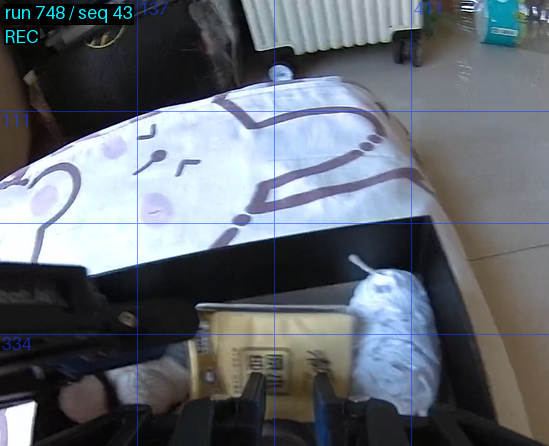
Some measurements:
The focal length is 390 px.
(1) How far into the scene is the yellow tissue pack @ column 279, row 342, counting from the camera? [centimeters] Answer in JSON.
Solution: {"answer_cm": 16.2}
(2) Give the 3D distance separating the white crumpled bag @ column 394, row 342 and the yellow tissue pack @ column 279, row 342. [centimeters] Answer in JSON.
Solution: {"answer_cm": 5.0}
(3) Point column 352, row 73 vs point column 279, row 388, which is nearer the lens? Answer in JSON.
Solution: {"answer": "point column 279, row 388"}
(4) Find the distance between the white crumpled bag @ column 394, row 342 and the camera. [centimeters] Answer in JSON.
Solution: {"answer_cm": 15.3}
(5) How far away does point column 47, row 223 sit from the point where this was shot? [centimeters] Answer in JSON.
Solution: {"answer_cm": 35.6}
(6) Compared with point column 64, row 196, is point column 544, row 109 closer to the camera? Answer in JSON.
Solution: {"answer": false}
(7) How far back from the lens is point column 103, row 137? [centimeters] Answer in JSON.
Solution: {"answer_cm": 41.9}
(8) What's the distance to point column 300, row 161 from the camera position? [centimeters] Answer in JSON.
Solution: {"answer_cm": 31.7}
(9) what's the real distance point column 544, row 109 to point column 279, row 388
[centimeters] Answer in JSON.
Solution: {"answer_cm": 71.6}
